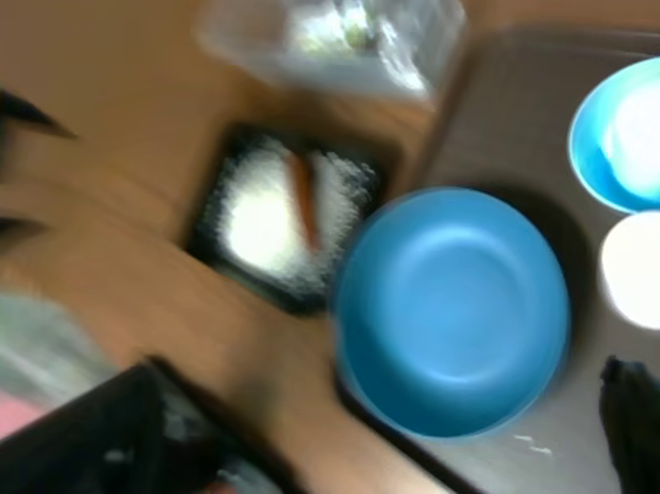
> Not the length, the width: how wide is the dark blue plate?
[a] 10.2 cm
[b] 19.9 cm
[b] 19.9 cm
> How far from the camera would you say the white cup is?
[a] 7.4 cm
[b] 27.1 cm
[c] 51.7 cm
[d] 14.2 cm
[b] 27.1 cm
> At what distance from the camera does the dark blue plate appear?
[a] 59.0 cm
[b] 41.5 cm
[b] 41.5 cm
